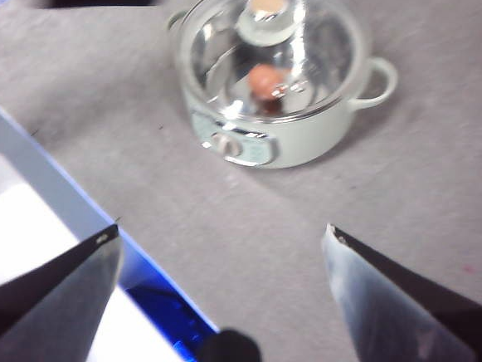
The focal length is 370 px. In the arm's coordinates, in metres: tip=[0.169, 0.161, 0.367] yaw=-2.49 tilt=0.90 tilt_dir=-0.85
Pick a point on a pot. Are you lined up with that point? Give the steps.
Pot: pixel (278, 80)
Where the gripper would land if it went straight down: (243, 335)
Error right in the image: about 0.050 m
Error up in the image: about 0.263 m
Image right, in the arm's axes = (cos(yaw), sin(yaw)) = (cos(-2.49), sin(-2.49)) = (-0.795, -0.606)
Image up, in the arm's axes = (-sin(yaw), cos(yaw)) = (0.606, -0.795)
Move = error right * image right + error up * image up = 0.050 * (-0.795, -0.606) + 0.263 * (0.606, -0.795) = (0.120, -0.239) m
New position = tip + move = (0.169, 0.161) + (0.120, -0.239) = (0.289, -0.078) m
Length of the move = sqrt(0.120^2 + (-0.239)^2) = 0.267 m
Lined up (within 0.02 m)? 0.267 >= 0.02, so no
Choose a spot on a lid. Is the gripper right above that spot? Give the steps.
Lid: pixel (271, 42)
Where the gripper would land if it went straight down: (243, 335)
Error right in the image: about 0.041 m
Error up in the image: about 0.288 m
Image right, in the arm's axes = (cos(yaw), sin(yaw)) = (cos(-2.49), sin(-2.49)) = (-0.795, -0.606)
Image up, in the arm's axes = (-sin(yaw), cos(yaw)) = (0.606, -0.795)
Move = error right * image right + error up * image up = 0.041 * (-0.795, -0.606) + 0.288 * (0.606, -0.795) = (0.142, -0.254) m
New position = tip + move = (0.169, 0.161) + (0.142, -0.254) = (0.311, -0.093) m
Length of the move = sqrt(0.142^2 + (-0.254)^2) = 0.291 m
Lined up (within 0.02 m)? 0.291 >= 0.02, so no
